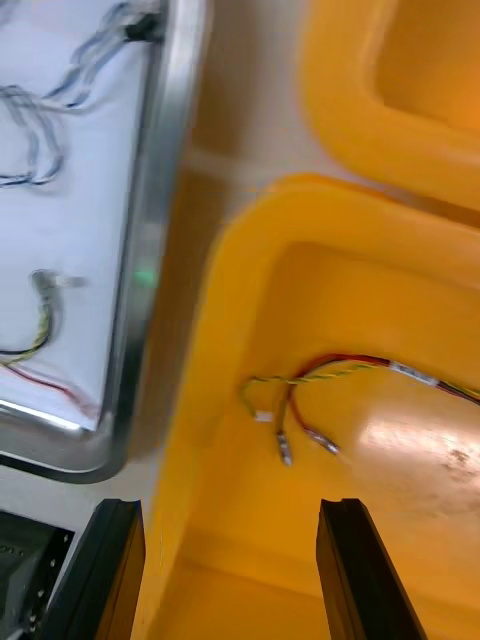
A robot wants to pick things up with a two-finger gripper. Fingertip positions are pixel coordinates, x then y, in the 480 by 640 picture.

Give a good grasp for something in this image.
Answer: [[246, 449], [323, 438]]

